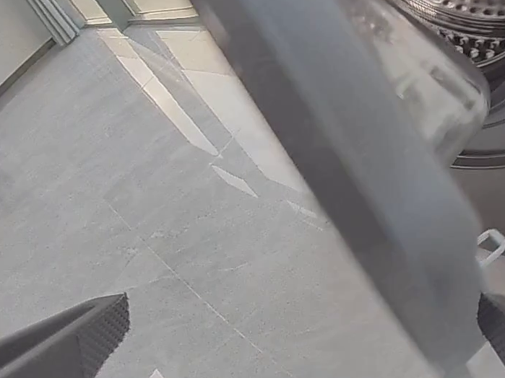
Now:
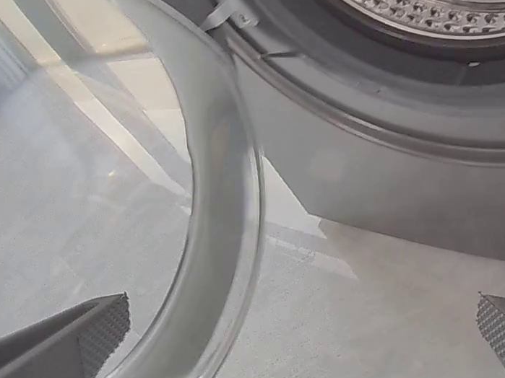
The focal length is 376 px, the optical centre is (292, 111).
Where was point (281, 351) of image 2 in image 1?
[278, 286]
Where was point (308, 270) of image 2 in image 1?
[308, 227]
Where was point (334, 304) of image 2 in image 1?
[323, 255]
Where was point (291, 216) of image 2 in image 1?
[300, 185]
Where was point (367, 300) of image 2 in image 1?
[348, 255]
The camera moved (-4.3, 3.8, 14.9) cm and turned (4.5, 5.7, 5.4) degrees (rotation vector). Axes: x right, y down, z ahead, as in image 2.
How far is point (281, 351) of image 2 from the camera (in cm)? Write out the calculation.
Match in image 1: (278, 286)
Lens distortion: too large to triangulate
Depth by eye ≈ 49.7 cm
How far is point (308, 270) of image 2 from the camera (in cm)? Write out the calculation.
Match in image 1: (308, 227)
Lens distortion: too large to triangulate
Depth by eye ≈ 58.1 cm
